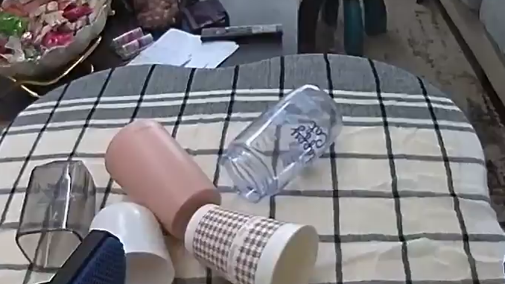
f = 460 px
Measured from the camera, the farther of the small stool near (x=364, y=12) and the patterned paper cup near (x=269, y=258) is the small stool.
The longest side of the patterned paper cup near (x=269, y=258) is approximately 103 mm.
